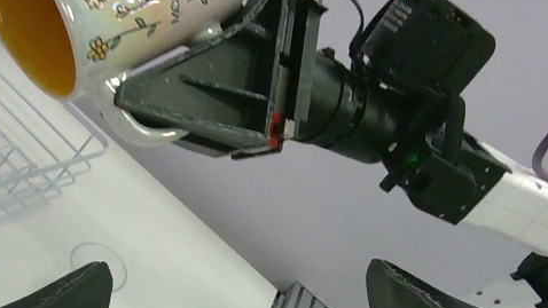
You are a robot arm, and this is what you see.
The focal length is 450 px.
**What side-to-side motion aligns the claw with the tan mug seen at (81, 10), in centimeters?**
left by 6.4 centimeters

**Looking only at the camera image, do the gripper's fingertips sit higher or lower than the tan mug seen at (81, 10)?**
lower

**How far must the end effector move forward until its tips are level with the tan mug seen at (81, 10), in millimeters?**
99 millimeters

